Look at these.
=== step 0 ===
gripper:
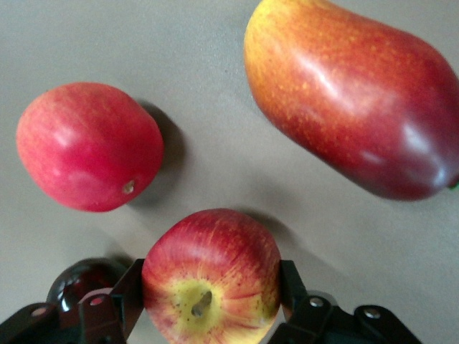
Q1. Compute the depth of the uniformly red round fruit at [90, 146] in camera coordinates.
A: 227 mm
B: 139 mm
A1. B

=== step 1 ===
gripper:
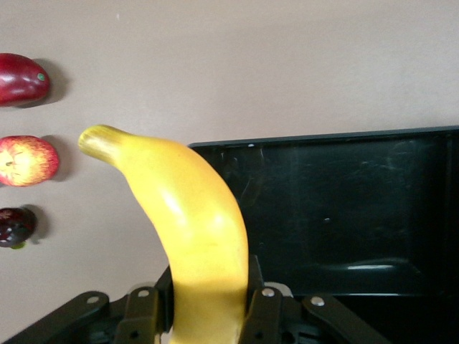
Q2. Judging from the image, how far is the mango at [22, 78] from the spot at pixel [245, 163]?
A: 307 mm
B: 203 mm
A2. A

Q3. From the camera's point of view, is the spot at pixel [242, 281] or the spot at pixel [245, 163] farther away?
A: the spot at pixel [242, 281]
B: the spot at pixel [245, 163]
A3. B

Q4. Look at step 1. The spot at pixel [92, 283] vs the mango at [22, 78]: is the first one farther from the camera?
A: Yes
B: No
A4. A

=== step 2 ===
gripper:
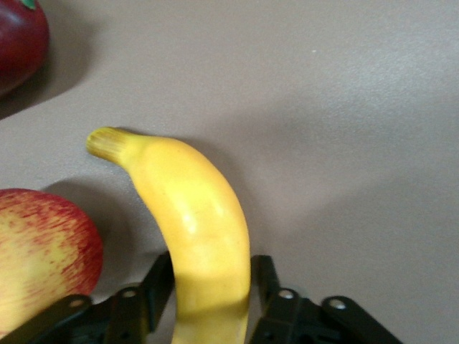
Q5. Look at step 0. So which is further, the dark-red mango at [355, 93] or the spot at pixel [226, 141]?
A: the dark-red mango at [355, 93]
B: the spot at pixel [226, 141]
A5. B

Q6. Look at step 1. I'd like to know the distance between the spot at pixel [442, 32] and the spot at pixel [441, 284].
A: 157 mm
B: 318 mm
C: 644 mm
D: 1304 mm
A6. B

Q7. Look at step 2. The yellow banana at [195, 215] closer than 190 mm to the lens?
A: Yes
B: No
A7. A

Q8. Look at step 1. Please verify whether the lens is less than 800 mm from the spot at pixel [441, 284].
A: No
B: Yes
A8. B

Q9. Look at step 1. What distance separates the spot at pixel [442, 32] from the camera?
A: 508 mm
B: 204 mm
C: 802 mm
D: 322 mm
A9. D

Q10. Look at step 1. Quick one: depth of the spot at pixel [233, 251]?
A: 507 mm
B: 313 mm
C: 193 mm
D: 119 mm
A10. D

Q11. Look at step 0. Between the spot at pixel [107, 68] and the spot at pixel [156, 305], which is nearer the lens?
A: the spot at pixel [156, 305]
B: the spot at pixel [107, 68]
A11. A

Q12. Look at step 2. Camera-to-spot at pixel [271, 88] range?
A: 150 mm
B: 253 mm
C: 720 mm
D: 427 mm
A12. A

